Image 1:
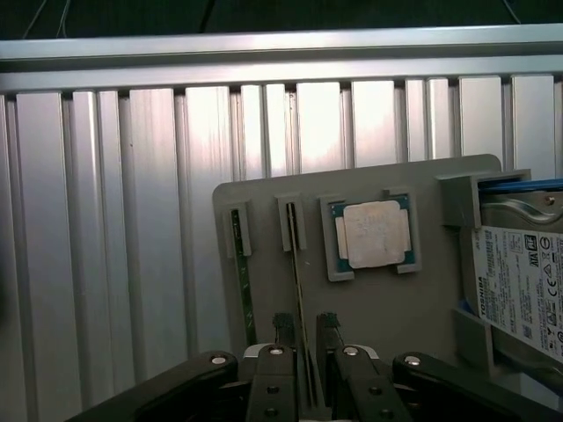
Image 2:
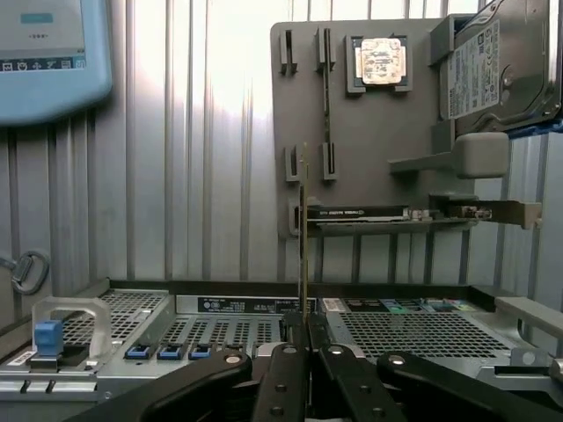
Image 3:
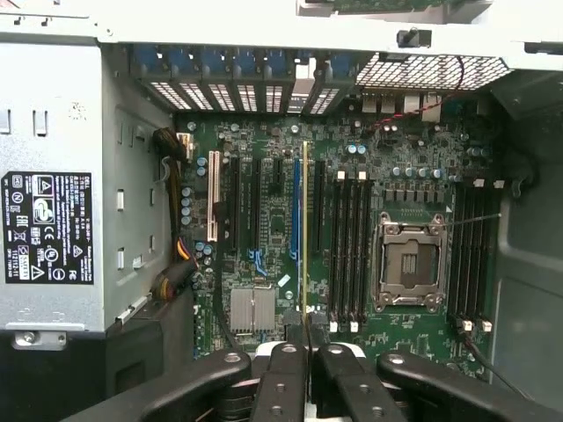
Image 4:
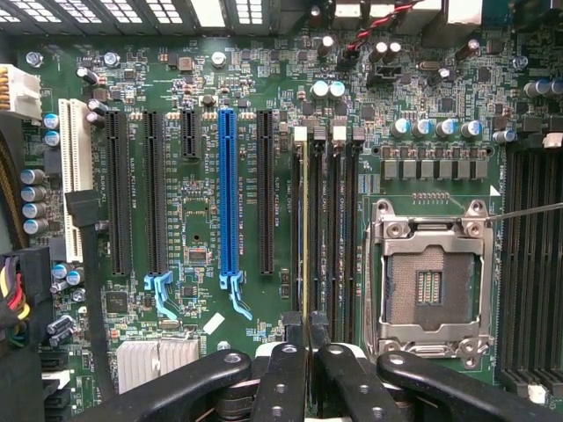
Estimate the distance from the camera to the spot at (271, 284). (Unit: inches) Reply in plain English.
The spot at (271, 284) appears at a camera distance of 8.0 inches.
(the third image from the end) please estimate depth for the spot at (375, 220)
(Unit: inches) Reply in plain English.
The depth at the spot at (375, 220) is 11.2 inches.
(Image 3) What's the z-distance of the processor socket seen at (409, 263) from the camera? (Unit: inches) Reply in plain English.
Looking through the camera, the processor socket seen at (409, 263) is about 13.8 inches away.
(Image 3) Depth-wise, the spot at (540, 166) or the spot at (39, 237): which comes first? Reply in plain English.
Of the spot at (39, 237) and the spot at (540, 166), the one nearer the lens is the spot at (39, 237).
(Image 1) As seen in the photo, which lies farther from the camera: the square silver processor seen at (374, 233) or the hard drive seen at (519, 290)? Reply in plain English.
As for the square silver processor seen at (374, 233) and the hard drive seen at (519, 290), the farther away is the square silver processor.
